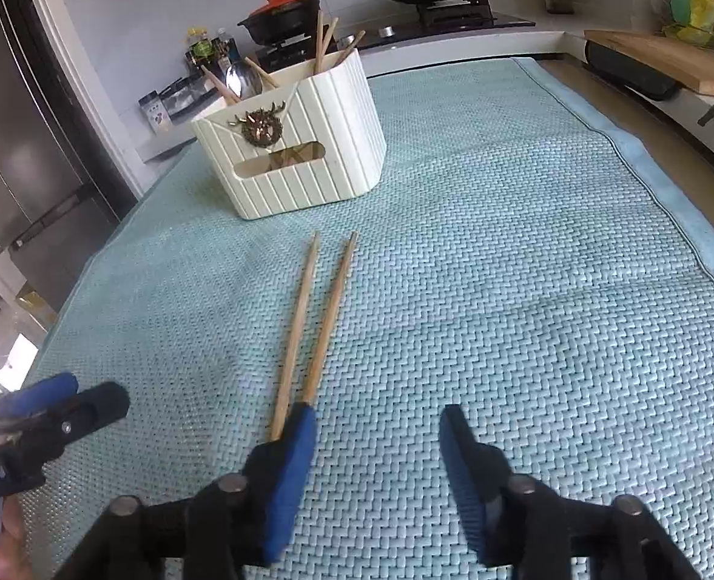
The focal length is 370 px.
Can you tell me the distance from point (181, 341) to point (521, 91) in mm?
546

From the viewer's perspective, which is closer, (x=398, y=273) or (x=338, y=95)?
(x=398, y=273)

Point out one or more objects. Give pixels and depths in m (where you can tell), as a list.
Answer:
- holder (296, 153): 0.324 m
- cutting board (685, 59)
- chopsticks (328, 326): 0.237 m

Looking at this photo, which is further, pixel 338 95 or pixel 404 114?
pixel 404 114

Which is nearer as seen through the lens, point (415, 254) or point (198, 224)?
point (415, 254)

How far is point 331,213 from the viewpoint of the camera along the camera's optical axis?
349mm

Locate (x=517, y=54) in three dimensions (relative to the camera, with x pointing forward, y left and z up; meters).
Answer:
(0.581, -0.308, 0.472)

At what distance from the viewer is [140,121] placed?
0.821 metres

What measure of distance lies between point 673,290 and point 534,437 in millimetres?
140

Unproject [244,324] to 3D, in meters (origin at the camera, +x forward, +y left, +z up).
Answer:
(0.269, 0.084, -0.025)

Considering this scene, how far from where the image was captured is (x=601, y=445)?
0.450 feet

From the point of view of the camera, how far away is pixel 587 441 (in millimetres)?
141

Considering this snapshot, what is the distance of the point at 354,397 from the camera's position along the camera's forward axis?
0.659 feet

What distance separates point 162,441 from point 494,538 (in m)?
0.234

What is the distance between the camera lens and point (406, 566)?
0.129m

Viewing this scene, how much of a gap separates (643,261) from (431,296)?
154 millimetres

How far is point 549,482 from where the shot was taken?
13.5cm

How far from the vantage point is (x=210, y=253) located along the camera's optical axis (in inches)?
14.67
